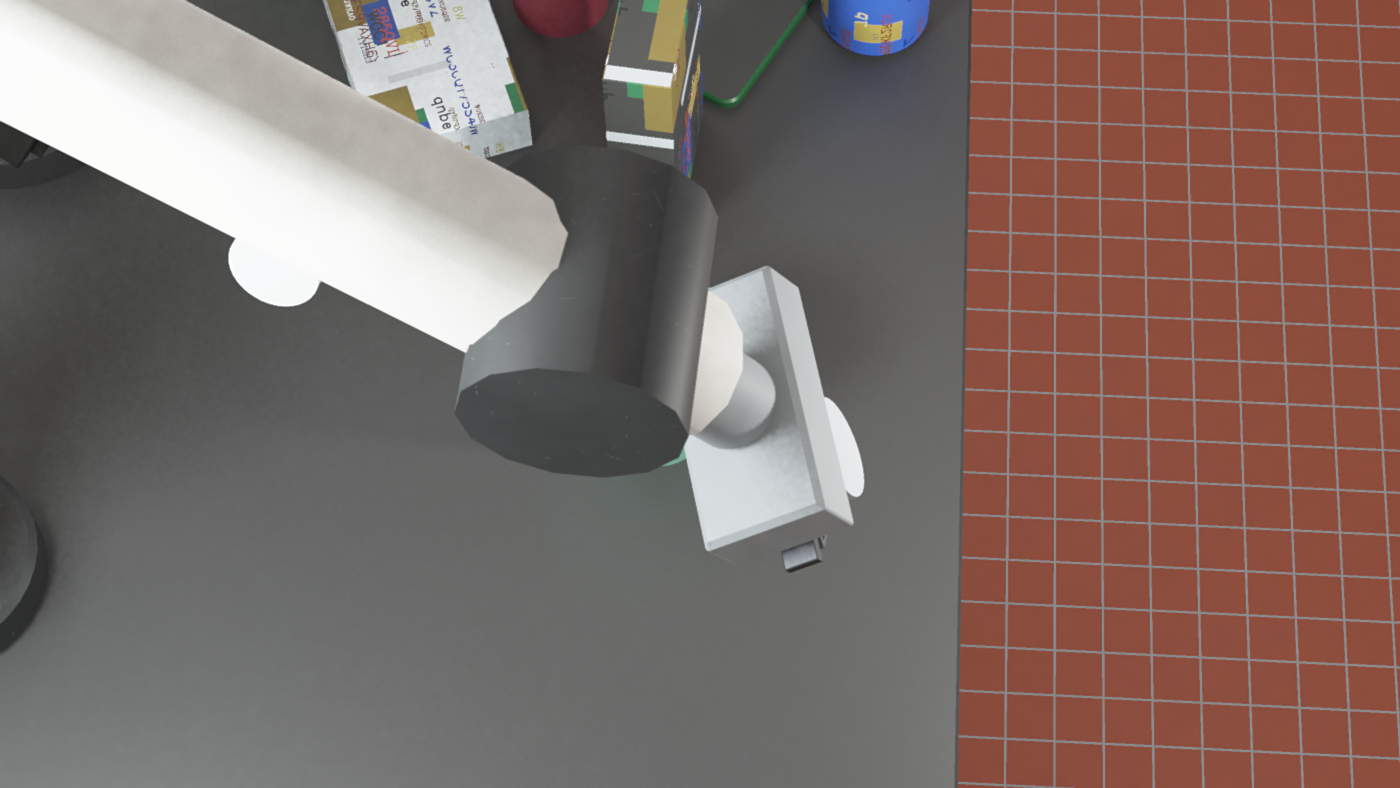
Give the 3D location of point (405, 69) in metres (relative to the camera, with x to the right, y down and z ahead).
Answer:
(-0.175, -0.193, 1.685)

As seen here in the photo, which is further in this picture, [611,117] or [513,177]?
[611,117]

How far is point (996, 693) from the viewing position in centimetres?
248.9

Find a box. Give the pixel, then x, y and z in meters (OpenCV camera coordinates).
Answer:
(655, 81), at (-0.024, -0.168, 1.526)

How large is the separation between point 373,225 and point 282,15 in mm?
732

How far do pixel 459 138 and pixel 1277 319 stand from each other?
1.200m

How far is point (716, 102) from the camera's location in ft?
5.620

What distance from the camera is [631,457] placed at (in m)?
1.117

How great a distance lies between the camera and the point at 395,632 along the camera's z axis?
1561 mm

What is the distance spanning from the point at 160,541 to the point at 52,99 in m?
0.605

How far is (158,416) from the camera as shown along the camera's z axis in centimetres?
162.5

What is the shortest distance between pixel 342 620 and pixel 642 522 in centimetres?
17.5

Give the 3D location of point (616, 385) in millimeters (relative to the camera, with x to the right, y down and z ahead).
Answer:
(-31, -3, 1064)

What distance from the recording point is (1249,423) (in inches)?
102.67

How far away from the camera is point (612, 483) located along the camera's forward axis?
63.06 inches

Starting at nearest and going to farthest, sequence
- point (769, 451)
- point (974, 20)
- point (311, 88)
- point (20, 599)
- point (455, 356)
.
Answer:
point (311, 88)
point (769, 451)
point (20, 599)
point (455, 356)
point (974, 20)

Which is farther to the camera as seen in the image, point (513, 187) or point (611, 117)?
point (611, 117)

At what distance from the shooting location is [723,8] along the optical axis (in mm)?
1741
